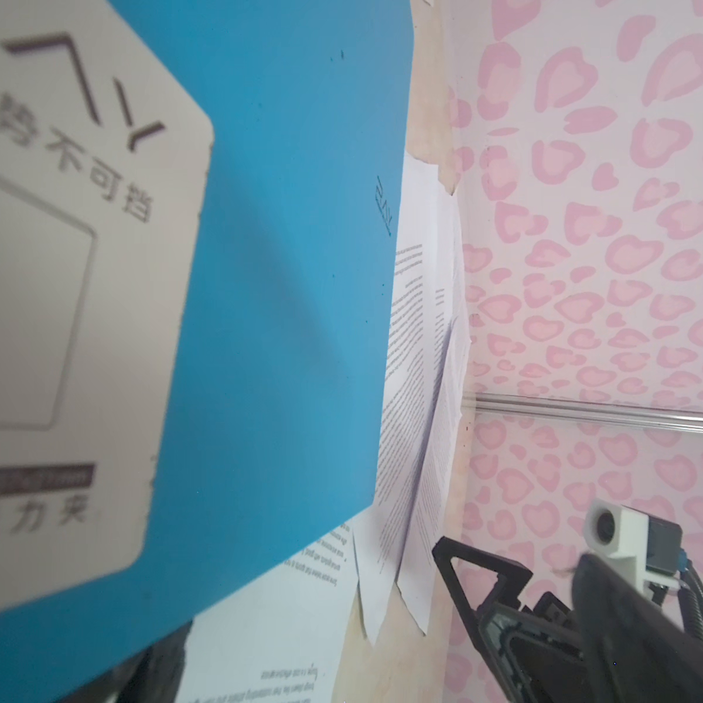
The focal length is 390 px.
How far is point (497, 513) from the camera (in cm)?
83.1
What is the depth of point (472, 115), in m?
0.483
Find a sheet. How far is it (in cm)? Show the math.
Location: (379, 523)
Edges: (367, 636), (434, 165)
Span in pixels = √((434 − 367)² + (636 − 165)²) = 476 px
Actual span ≈ 36.6 cm
Depth = focal length × actual span / span in pixels = 390 × 36.6 / 476 = 30.0 cm
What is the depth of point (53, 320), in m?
0.059
